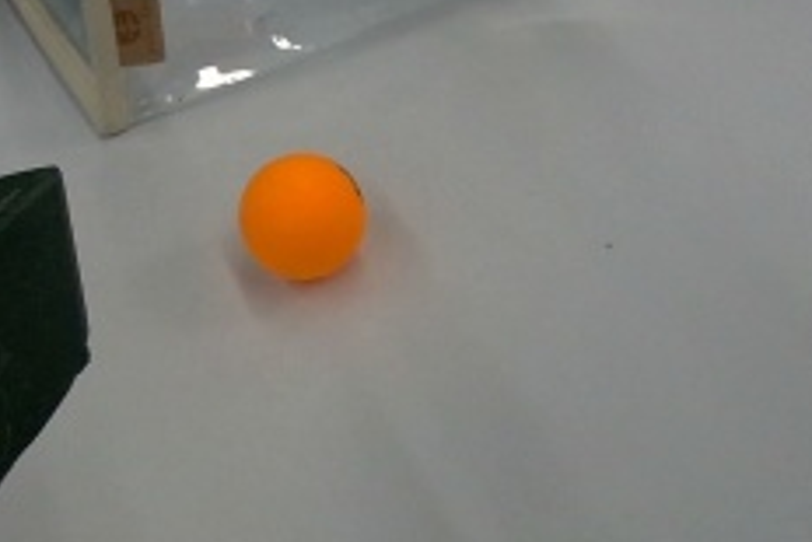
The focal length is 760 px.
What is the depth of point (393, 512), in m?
0.199
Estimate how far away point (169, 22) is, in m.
0.358
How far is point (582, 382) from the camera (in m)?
0.224
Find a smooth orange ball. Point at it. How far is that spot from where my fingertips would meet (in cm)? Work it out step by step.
Where the fingertips would meet: pixel (461, 250), depth: about 11.2 cm
Smooth orange ball: pixel (302, 211), depth: about 22.8 cm
Ahead = object depth - fingertip depth = 22.8 - 11.2 = 11.6 cm
Right of the fingertips: about -3.8 cm
Down from the fingertips: about -0.5 cm
Straight-line distance = sqrt(ahead^2 + right^2 + down^2) = sqrt(11.6^2 + (-3.8)^2 + (-0.5)^2) = 12.2 cm
